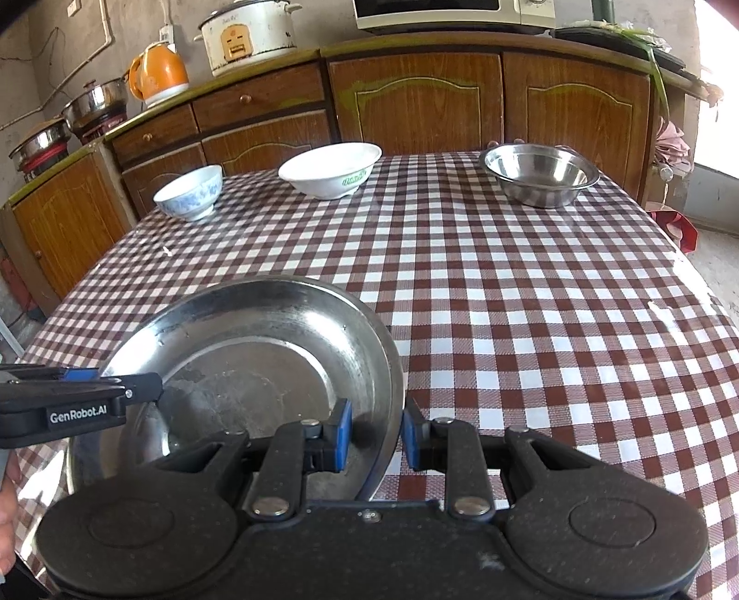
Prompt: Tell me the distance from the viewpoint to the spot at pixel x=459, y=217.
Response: Looks like 38.4 cm.

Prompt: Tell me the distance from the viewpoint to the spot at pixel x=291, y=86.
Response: Looks like 63.5 cm.

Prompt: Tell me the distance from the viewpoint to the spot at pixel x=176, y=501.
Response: Looks like 5.1 cm.

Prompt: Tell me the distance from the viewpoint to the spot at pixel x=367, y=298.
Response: Looks like 29.5 cm.

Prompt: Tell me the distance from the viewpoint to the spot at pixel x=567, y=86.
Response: Looks like 50.2 cm.

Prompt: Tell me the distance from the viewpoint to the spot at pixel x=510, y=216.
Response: Looks like 37.8 cm.

